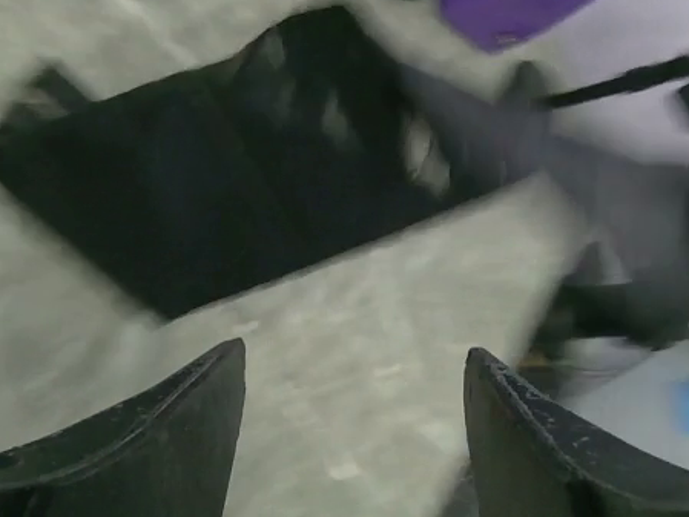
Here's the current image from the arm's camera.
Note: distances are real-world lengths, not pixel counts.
> What distance separates point (442, 316) from point (134, 240)?
12.0 in
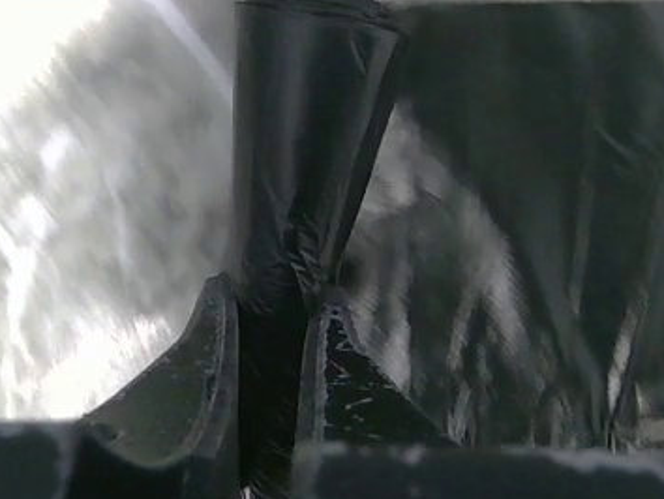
> What distance separates point (329, 139) from point (578, 40)?
2.6 in
